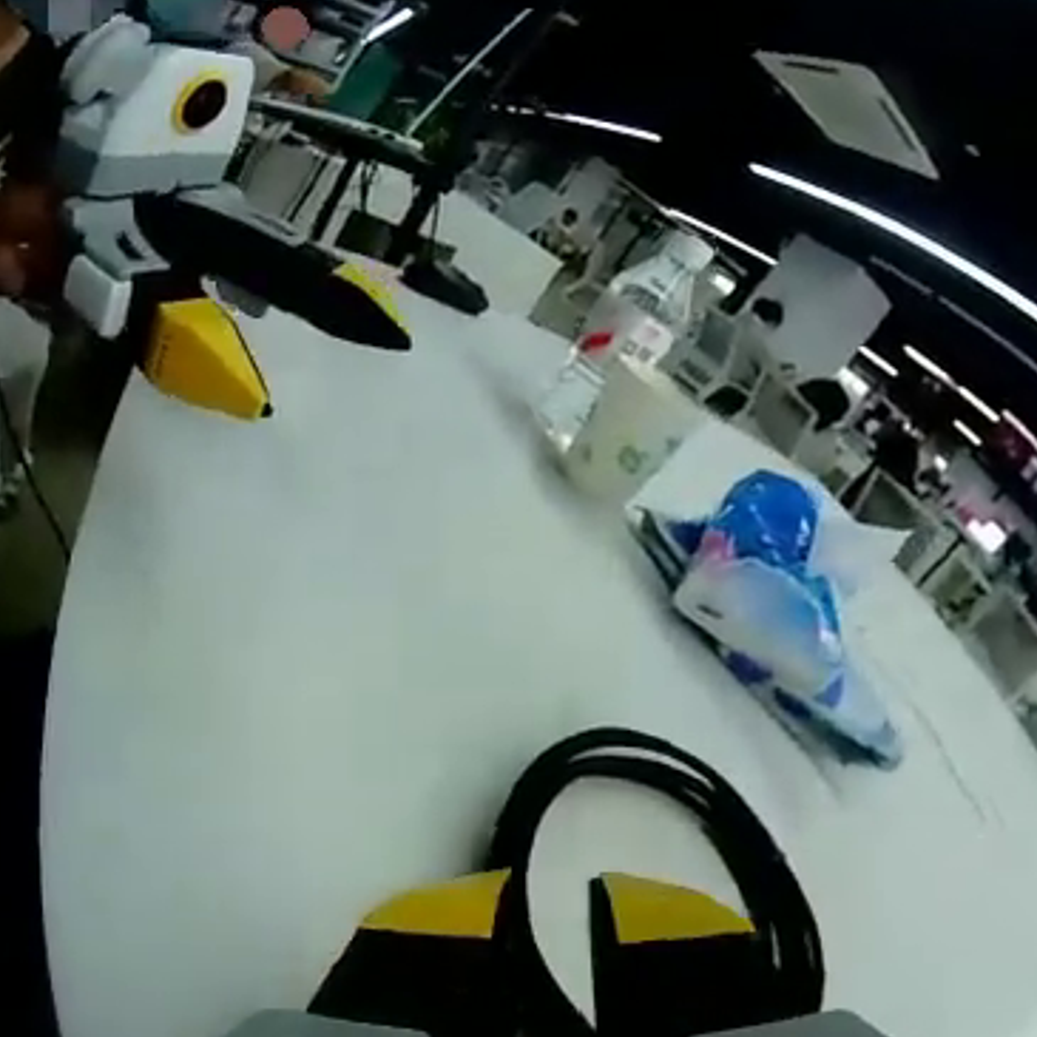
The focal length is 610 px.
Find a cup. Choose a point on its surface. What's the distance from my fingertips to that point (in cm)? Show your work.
Where the fingertips would meet: pixel (591, 857), depth ≈ 12.8 cm
Cup: pixel (643, 416), depth ≈ 34.8 cm
Forward = object depth - fingertip depth = 34.8 - 12.8 = 22.0 cm
Right of the fingertips ≈ 5.0 cm
Down from the fingertips ≈ -17.2 cm
Distance = √(forward² + right² + down²) = √(22.0² + 5.0² + (-17.2)²) = 28.4 cm
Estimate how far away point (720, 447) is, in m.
0.794
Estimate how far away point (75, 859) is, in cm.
9.8
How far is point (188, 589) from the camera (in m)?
0.171
